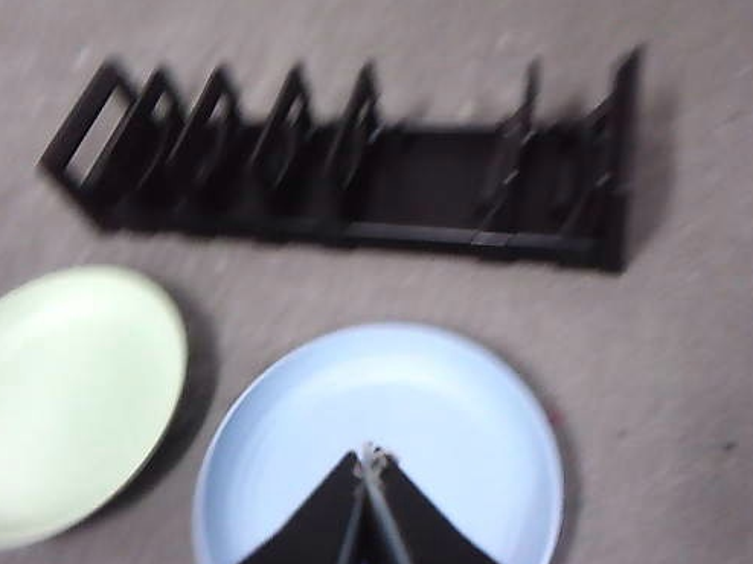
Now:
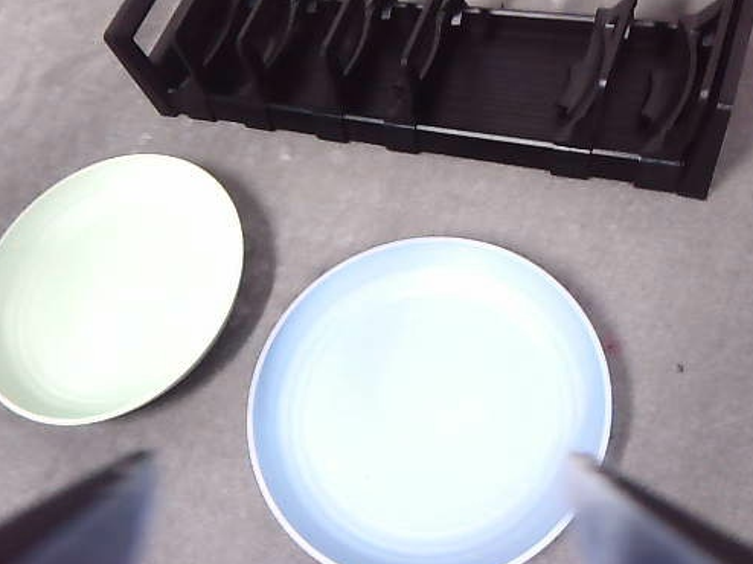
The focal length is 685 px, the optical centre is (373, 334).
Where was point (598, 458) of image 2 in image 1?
[551, 530]
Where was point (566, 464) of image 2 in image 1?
[523, 536]
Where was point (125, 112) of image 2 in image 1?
[64, 234]
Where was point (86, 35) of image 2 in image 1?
[18, 170]
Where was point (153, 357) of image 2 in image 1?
[92, 472]
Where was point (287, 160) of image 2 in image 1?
[225, 267]
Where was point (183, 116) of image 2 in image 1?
[121, 233]
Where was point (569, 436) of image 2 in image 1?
[522, 509]
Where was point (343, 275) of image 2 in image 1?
[286, 371]
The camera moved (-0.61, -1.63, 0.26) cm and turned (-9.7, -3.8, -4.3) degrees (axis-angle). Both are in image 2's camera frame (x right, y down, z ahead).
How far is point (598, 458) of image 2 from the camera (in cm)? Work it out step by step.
Same point in image 1: (551, 530)
Lens distortion: small
Without the rotation = (551, 530) rotated by (9.7, 3.8, 4.3) degrees = (583, 426)
Parallax in y = 426 - 458 = -32 px
Pixels from centre = 426 - 334 = 92 px
Depth = (focal length × move down - pixels from centre × move ahead) / parallax = (685 × (-1.63) - 92 × 0.26) / (-32) = (-1116.55 - 23.92) / (-32) = -1140.47 / (-32) = 35.6 cm
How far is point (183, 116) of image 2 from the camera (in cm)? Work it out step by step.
Same point in image 1: (121, 233)
Lens distortion: small
Without the rotation = (121, 233) rotated by (9.7, 3.8, 4.3) degrees = (175, 96)
Parallax in y = 96 - 116 = -20 px
Pixels from centre = 96 - 334 = -238 px
Depth = (focal length × move down - pixels from centre × move ahead) / parallax = (685 × (-1.63) - (-238) × 0.26) / (-20) = (-1116.55 - (-61.88)) / (-20) = -1054.67 / (-20) = 52.7 cm
